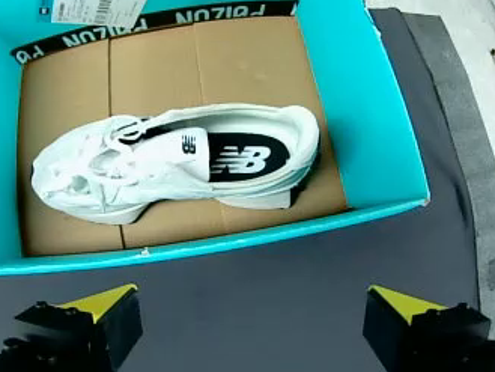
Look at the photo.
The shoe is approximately 7.6 cm in width.
